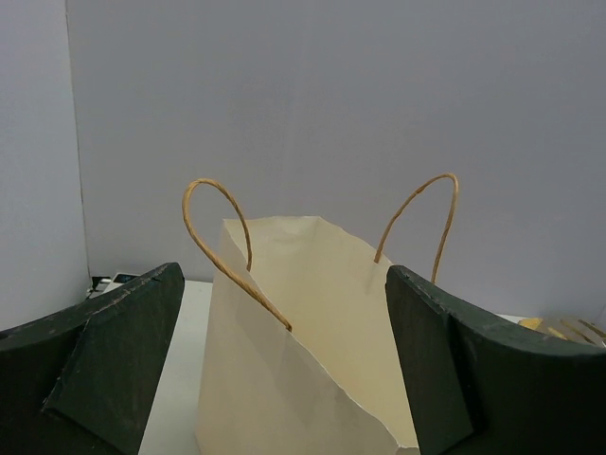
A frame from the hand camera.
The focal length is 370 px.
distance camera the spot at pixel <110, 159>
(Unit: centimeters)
about 67.0 cm
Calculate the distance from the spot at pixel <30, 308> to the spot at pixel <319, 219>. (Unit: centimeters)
about 48.2 cm
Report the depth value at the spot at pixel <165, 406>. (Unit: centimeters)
about 51.4 cm
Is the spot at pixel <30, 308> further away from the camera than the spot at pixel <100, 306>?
yes
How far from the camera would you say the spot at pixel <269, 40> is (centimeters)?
about 60.2 cm
